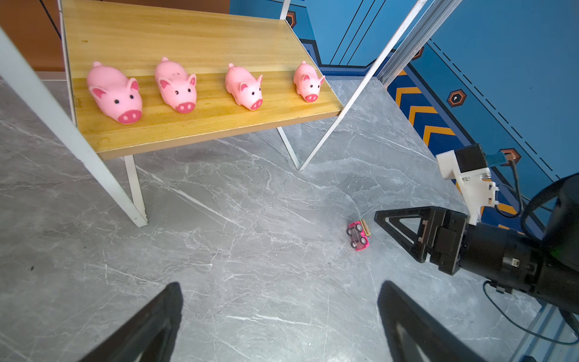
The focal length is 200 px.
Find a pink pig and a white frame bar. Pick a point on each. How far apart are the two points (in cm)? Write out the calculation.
Pink pig: at (113, 89), depth: about 16.0 cm
White frame bar: at (59, 127), depth: about 12.7 cm
Gap across the image: about 3.6 cm
Depth gap = 16.0 - 12.7 = 3.3 cm
Straight-line distance = sqrt(gap across the image^2 + depth gap^2) = sqrt(3.6^2 + 3.3^2) = 4.9 cm
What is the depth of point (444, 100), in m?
0.623
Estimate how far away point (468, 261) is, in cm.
23.3
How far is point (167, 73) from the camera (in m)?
0.185
